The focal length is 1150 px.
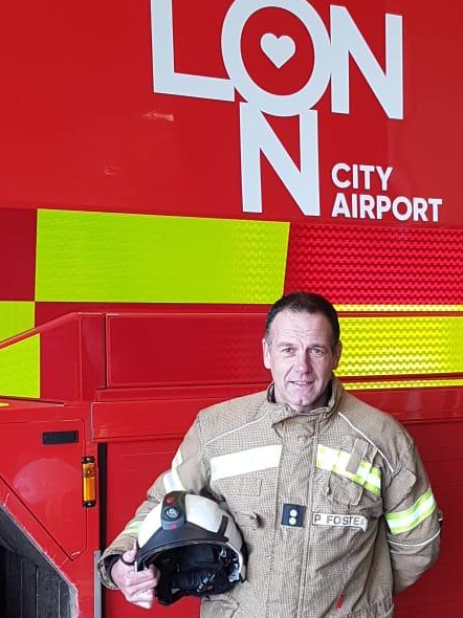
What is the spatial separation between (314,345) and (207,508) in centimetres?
41

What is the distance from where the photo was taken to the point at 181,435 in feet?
9.04

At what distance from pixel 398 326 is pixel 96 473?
2.99 feet

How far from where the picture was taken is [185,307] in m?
2.76

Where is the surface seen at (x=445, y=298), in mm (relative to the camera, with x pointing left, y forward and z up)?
(-579, 3109, 29)

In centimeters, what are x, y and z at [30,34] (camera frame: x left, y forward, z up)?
(43, 259, 58)

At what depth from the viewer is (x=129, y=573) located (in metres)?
2.40

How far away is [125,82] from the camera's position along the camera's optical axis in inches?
106

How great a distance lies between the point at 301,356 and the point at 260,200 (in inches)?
22.1

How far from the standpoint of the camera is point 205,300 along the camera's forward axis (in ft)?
9.14

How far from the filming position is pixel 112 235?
266 cm

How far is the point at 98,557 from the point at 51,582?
21 cm

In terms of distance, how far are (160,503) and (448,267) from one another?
45.0 inches

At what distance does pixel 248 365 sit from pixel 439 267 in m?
0.63

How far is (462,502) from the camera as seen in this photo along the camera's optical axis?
3.16 metres

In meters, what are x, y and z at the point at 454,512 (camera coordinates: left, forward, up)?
(-0.62, 3.15, -0.57)

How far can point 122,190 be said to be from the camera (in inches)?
105

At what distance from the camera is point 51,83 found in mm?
2599
